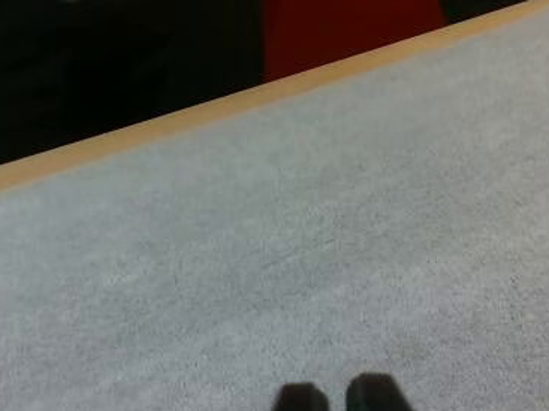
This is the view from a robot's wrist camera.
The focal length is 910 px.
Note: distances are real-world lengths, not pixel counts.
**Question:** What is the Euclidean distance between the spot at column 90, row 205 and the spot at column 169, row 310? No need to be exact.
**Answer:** 138 millimeters

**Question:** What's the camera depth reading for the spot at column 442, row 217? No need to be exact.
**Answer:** 608 millimeters

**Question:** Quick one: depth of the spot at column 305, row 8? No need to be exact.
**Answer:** 1077 millimeters

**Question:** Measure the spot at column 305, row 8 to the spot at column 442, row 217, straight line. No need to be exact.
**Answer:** 532 millimeters

